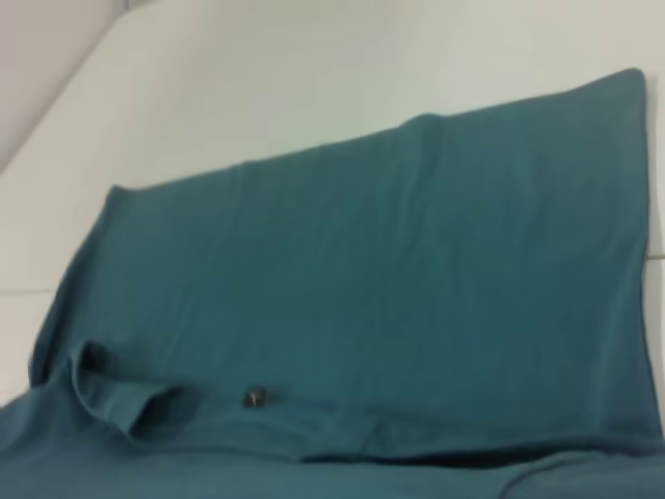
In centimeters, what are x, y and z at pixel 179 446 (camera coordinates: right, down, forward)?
(-10.8, 13.2, 42.9)

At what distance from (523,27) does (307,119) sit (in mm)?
217

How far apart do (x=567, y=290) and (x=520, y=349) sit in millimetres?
47

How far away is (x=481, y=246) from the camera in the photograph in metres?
0.42

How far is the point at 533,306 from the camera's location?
0.38 metres

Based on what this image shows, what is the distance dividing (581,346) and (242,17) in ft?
2.27

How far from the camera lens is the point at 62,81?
1.00m

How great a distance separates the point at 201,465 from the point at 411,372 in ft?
0.49

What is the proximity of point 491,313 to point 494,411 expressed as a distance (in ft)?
0.21

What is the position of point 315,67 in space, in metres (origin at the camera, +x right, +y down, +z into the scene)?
(-0.025, -0.202, 0.689)

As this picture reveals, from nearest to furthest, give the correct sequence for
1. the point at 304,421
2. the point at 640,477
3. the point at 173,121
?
the point at 640,477
the point at 304,421
the point at 173,121

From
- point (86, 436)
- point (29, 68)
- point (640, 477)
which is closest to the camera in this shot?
point (640, 477)

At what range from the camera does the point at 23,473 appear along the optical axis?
0.48 m

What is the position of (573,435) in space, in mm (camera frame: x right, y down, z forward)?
(117, 91, 317)

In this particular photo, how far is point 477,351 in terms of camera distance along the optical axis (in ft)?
1.22

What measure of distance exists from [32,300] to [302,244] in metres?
0.32

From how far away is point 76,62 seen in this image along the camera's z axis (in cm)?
101.7

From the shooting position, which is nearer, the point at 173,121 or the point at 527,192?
the point at 527,192

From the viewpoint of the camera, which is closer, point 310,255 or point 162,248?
point 310,255

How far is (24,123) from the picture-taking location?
3.080ft

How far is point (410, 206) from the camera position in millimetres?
478

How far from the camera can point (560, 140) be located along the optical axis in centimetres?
45.3

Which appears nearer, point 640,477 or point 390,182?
point 640,477
